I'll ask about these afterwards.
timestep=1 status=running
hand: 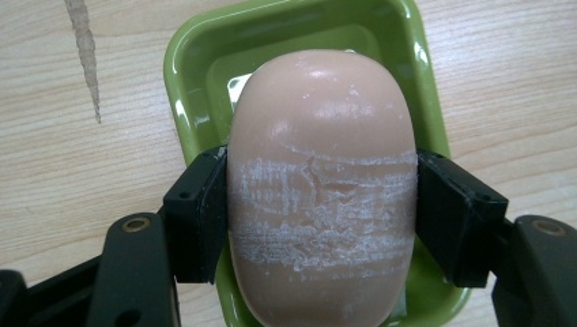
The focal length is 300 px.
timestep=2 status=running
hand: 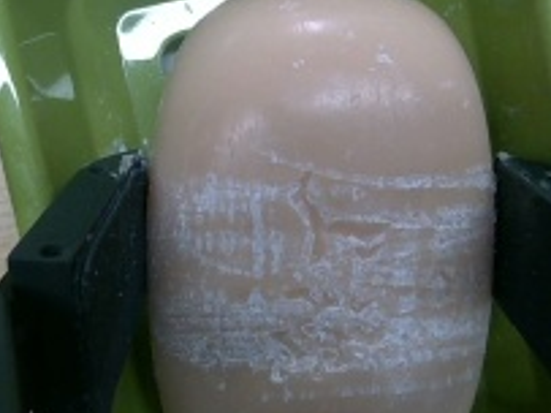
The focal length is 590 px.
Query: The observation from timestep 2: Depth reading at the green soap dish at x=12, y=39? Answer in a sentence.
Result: In camera coordinates, the green soap dish at x=12, y=39 has a depth of 0.093 metres.
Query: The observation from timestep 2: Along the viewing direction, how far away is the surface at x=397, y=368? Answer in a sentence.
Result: Measured from the camera, the surface at x=397, y=368 is 0.080 metres away.
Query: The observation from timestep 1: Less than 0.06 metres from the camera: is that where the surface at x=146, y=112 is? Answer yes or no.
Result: no
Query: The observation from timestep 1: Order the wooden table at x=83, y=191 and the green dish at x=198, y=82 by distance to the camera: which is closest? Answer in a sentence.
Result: Of the green dish at x=198, y=82 and the wooden table at x=83, y=191, the one nearer the lens is the green dish.
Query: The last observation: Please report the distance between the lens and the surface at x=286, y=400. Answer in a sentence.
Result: Relative to the camera, the surface at x=286, y=400 sits at a depth of 0.081 metres.
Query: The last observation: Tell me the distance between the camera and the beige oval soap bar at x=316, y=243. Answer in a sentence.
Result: The range from the camera to the beige oval soap bar at x=316, y=243 is 0.077 metres.
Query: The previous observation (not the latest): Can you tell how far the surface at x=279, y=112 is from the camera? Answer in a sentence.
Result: The camera is separated from the surface at x=279, y=112 by 0.076 metres.
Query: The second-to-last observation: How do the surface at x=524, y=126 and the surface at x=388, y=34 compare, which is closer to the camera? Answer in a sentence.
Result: Depth-wise, of the surface at x=524, y=126 and the surface at x=388, y=34, the nearer is the surface at x=388, y=34.
